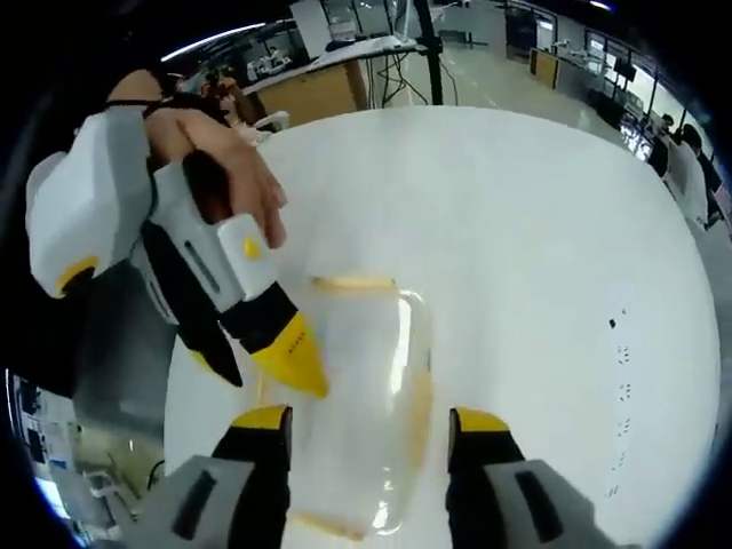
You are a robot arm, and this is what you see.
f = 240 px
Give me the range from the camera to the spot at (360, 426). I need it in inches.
7.6
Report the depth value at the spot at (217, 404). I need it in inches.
8.8
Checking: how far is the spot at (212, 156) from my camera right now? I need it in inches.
3.0
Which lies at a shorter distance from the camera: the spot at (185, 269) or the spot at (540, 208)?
spot at (185, 269)
